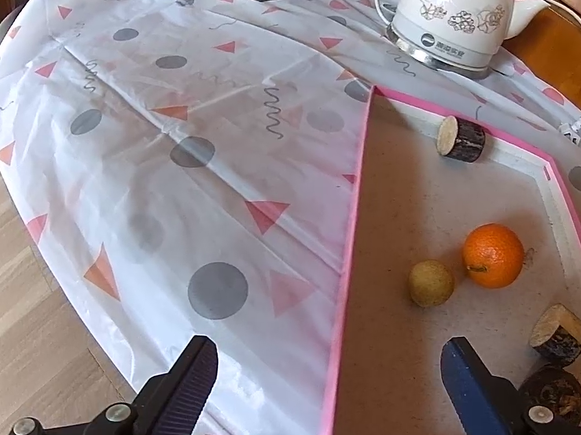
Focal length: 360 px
If the camera were level and pointing due north, would the white electric kettle be toward the west or east?
east
With two side-by-side cameras at this spot, which would have the smaller pixel offset between views: the small yellowish fruit at (429, 278) or the white electric kettle?
the white electric kettle
